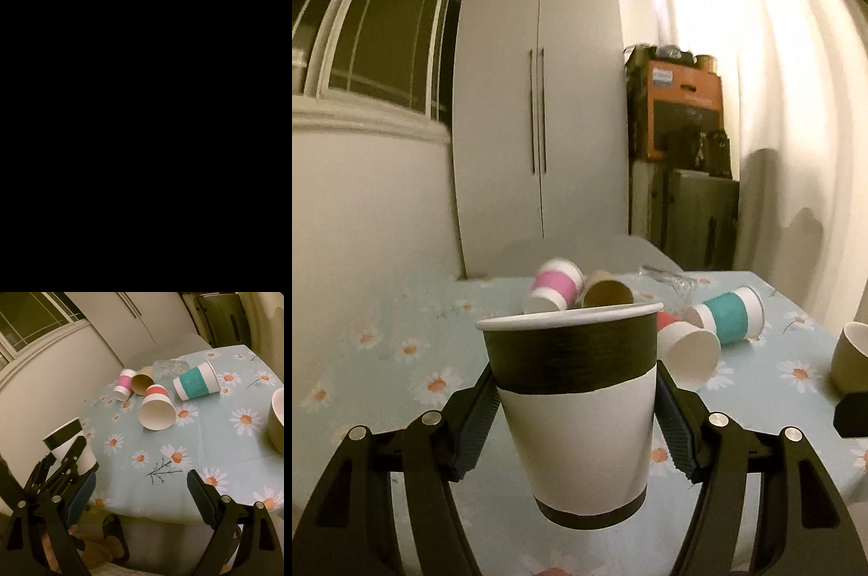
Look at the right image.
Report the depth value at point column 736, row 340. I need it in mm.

Depth: 302 millimeters.

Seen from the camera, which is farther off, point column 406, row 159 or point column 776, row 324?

It's point column 406, row 159.

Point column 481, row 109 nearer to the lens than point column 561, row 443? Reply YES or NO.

NO.

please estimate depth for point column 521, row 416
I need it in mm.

I'd say 83 millimeters.

